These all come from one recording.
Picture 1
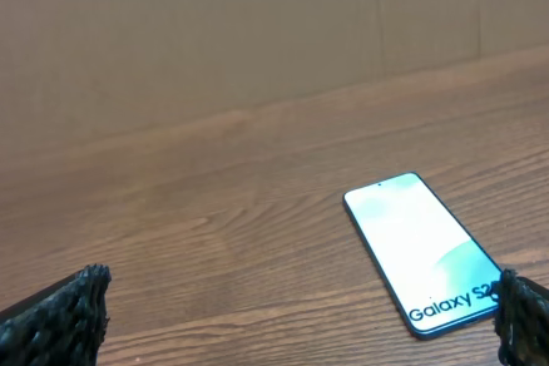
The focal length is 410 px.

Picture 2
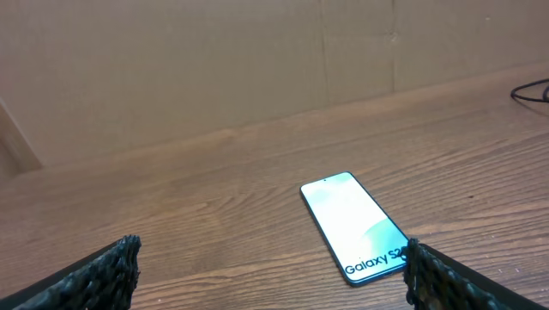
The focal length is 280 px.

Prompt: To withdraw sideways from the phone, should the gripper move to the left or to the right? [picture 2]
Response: left

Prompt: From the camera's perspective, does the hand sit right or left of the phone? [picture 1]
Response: left

